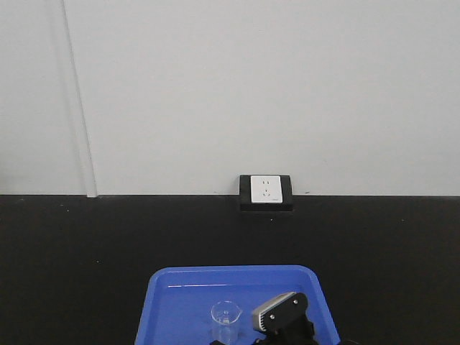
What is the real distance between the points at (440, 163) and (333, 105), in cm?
36.8
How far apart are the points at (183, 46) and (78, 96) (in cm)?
31.0
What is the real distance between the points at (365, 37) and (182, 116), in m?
0.51
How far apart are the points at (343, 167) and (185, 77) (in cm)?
50.9
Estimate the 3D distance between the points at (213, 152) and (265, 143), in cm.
15.1
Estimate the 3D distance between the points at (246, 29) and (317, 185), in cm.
48.0
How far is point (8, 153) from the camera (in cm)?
100.4
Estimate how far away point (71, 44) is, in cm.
87.9
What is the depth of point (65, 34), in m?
0.86
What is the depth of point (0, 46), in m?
0.88
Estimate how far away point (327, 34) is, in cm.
87.9
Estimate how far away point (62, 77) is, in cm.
91.8
